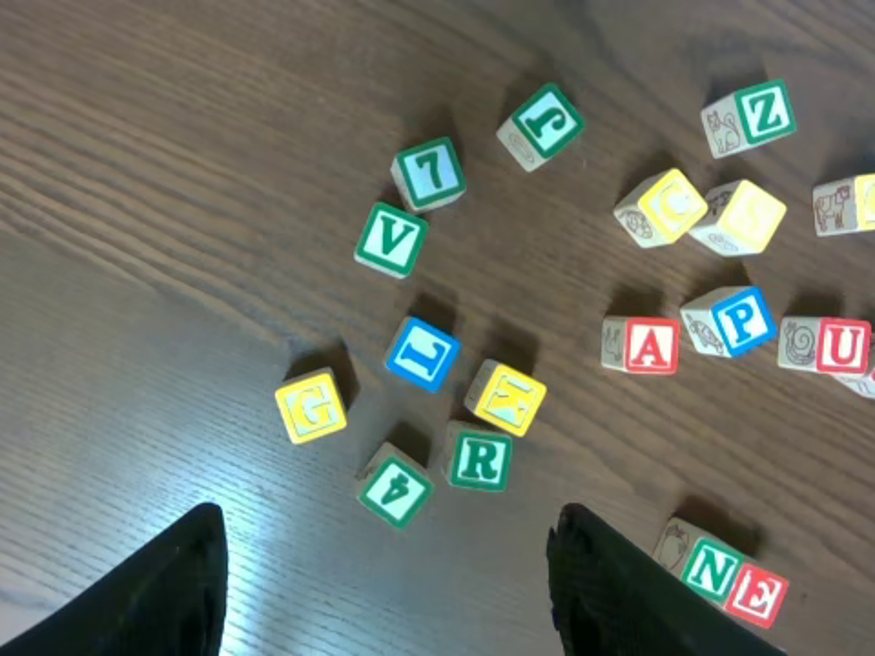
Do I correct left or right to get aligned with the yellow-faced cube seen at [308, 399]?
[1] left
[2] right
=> [1]
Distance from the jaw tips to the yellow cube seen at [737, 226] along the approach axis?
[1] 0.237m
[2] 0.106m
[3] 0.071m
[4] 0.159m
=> [1]
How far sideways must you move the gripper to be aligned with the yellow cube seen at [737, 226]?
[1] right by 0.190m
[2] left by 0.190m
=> [1]
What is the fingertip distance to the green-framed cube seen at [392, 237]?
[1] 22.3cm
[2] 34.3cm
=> [1]
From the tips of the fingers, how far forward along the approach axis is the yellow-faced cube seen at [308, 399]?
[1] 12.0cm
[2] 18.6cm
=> [2]
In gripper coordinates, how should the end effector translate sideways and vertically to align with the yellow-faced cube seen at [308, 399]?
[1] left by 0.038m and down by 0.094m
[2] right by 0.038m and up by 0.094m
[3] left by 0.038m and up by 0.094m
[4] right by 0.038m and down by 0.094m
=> [1]
